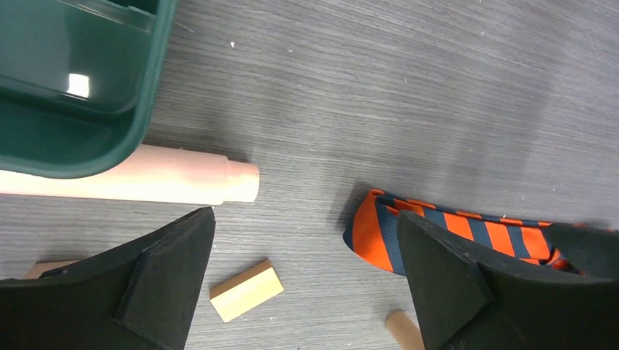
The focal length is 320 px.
### Suppose the peach cylinder seen at x=171, y=175 was accidentally set down in the orange-and-navy diagonally striped fabric necktie's spot. To return it, should it go right or left in this view?
A. right
B. left
B.

### If I nudge the wooden block seen at x=241, y=293 closer to the orange-and-navy diagonally striped fabric necktie, which way does it travel in the photo, right or left?
A. left
B. right
B.

### Which way, left or right, should you tell someone standing behind the camera and facing the same way to turn so the peach cylinder seen at x=171, y=175 is straight ahead?
A. right
B. left
B.

### With view-space z negative in front of the camera, would the peach cylinder seen at x=171, y=175 or the orange-and-navy diagonally striped fabric necktie have a z of greater magnitude? Choose the orange-and-navy diagonally striped fabric necktie or the peach cylinder seen at x=171, y=175.
A. the orange-and-navy diagonally striped fabric necktie
B. the peach cylinder
A.

### First claim: the orange-and-navy diagonally striped fabric necktie is nearer the camera than the peach cylinder seen at x=171, y=175. Second claim: the peach cylinder seen at x=171, y=175 is nearer the camera than the orange-and-navy diagonally striped fabric necktie. Which is false, the second claim or the first claim?
A. the first claim
B. the second claim
A.

